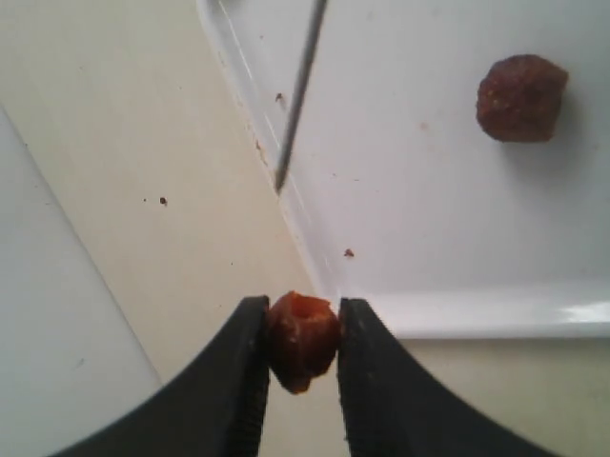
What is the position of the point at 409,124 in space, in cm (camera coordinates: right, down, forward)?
(4.2, -3.3, 18.7)

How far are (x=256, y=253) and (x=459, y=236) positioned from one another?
0.378ft

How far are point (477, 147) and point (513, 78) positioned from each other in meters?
0.039

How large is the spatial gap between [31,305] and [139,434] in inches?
12.43

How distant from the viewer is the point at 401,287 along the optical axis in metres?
0.221

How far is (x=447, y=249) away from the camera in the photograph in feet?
0.659

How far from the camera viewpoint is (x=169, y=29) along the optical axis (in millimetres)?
233

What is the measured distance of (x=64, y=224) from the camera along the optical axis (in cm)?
35.5

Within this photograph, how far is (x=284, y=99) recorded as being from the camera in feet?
0.698

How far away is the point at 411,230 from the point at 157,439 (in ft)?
0.526

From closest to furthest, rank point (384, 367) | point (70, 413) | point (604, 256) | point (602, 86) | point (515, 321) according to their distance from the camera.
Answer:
point (384, 367) < point (602, 86) < point (604, 256) < point (515, 321) < point (70, 413)

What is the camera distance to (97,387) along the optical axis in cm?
35.0

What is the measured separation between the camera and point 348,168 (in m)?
0.210

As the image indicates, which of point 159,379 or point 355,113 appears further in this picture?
point 159,379

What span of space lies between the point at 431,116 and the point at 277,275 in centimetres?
12.6

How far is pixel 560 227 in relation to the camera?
0.174 m

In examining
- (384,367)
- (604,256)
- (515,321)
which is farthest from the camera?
(515,321)

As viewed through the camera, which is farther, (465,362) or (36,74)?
(36,74)

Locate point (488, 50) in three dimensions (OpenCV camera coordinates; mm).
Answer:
(63, -54, 162)

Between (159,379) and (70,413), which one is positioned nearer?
(70,413)

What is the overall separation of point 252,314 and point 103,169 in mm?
239

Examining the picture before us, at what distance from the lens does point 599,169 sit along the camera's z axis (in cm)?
16.0

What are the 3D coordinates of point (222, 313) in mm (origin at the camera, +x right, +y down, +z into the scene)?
(-52, 68, 302)
